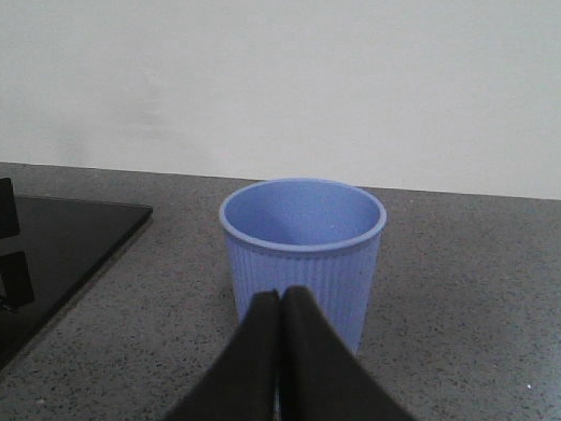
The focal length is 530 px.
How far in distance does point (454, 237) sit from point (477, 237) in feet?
0.063

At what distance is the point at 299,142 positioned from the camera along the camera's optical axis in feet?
1.853

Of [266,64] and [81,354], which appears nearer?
[81,354]

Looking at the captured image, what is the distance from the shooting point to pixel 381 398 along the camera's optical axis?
0.074 m

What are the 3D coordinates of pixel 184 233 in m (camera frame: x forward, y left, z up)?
(0.474, 0.086, -0.020)

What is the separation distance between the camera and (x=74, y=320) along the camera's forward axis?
14.12 inches

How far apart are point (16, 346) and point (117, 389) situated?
7.6 centimetres

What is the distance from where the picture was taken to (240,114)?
22.18 inches

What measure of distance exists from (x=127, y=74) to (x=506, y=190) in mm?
418

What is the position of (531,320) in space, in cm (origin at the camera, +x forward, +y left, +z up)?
(35.4, -16.6, -7.2)

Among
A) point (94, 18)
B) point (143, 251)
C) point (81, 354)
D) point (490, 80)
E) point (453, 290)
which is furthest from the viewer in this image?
point (94, 18)

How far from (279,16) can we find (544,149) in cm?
29.3

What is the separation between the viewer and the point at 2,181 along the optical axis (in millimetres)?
410

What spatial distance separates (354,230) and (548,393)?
0.461ft

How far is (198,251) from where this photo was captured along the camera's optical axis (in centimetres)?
44.3

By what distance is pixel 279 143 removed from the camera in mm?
569

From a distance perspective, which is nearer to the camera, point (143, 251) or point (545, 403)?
point (545, 403)

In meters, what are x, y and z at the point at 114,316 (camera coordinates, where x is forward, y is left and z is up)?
(0.364, 0.112, -0.071)

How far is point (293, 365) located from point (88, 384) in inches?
10.00

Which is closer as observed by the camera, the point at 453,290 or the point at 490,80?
the point at 453,290

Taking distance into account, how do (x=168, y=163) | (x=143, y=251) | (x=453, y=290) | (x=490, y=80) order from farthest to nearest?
(x=168, y=163) → (x=490, y=80) → (x=143, y=251) → (x=453, y=290)

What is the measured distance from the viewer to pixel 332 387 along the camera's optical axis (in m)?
0.077

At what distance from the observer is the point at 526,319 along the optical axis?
35.5 cm
